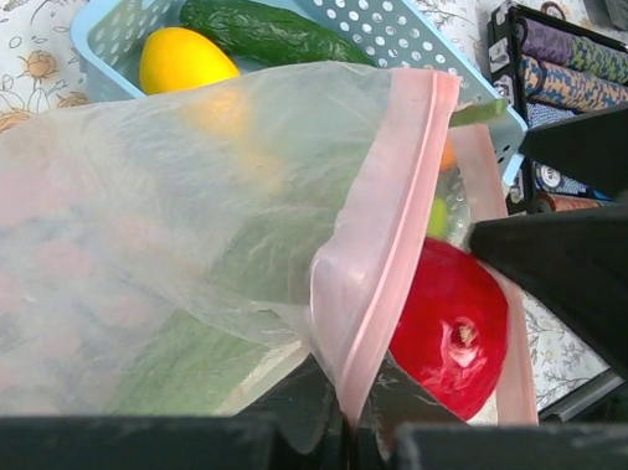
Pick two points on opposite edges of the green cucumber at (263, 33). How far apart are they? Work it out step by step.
Physical size ≈ 15.8 cm
Endpoints: (180, 13), (371, 61)
Apparent size = √((371 - 180)² + (61 - 13)²) = 197 px
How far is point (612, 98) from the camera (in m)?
0.601
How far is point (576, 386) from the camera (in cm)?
55.9
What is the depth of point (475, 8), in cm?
57.4
